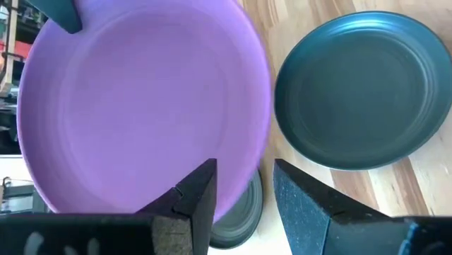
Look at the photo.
### If someone accidentally deleted half the image and the part of the dark grey plate at <363, 93> vanished, which half went, left or right?
Right.

### To tow the dark grey plate at <363, 93> toward the nearer side edge of the picture, do you pull it right?
Yes.

